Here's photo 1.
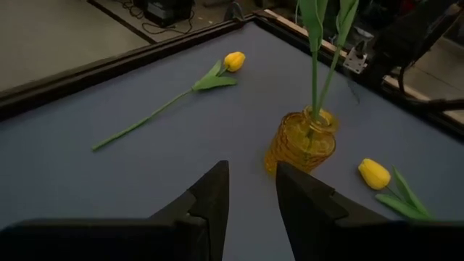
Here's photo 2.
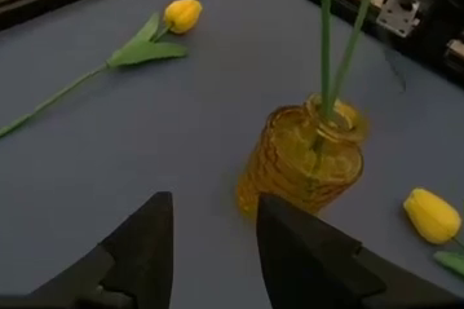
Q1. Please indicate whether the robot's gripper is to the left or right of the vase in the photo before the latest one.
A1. left

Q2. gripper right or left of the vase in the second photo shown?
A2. left

